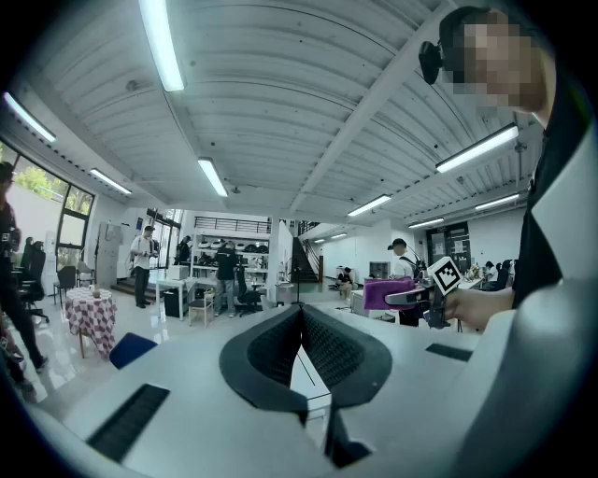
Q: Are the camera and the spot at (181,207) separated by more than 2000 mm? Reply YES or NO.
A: YES
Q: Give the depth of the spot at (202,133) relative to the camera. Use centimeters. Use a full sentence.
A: The spot at (202,133) appears at a camera distance of 153.3 cm.
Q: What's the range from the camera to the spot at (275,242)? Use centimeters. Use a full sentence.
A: The spot at (275,242) sits 437.5 cm from the camera.
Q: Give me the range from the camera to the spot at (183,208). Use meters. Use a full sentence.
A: Seen from the camera, the spot at (183,208) lies at a depth of 3.833 m.
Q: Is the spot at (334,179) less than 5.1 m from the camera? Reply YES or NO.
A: YES
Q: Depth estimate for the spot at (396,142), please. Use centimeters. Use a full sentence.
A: In camera coordinates, the spot at (396,142) has a depth of 166.3 cm.
